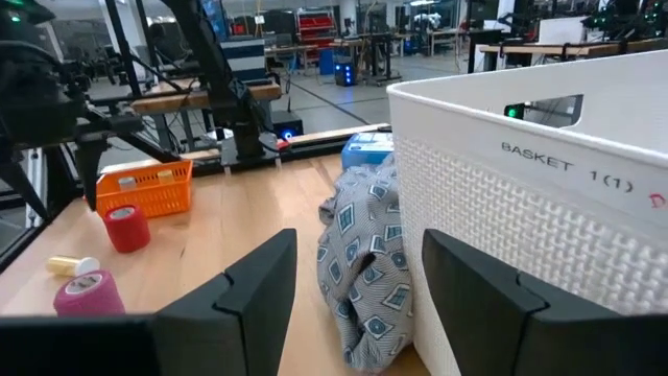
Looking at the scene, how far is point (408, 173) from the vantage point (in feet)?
0.69

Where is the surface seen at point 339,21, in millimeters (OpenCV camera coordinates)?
(113, -2536, 5204)

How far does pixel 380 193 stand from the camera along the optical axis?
27.1 cm

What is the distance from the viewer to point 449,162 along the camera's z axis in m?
0.17

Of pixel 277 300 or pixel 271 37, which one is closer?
pixel 277 300

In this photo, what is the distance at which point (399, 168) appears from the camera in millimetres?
221

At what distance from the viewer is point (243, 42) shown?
1.98m

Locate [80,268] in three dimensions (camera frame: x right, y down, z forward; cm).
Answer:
(-30.9, 10.2, 41.1)

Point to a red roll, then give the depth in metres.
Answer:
[125, 227], 0.456 metres

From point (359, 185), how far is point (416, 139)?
0.10 meters

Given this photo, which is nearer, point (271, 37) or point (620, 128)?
point (620, 128)

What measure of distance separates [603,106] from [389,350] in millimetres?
263

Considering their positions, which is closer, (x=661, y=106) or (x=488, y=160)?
(x=488, y=160)

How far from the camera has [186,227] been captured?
51.8cm

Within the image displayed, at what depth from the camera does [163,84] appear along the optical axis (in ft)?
7.21

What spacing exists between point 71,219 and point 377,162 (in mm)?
546

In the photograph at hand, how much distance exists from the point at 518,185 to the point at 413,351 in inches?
8.19

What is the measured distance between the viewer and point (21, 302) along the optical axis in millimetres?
385
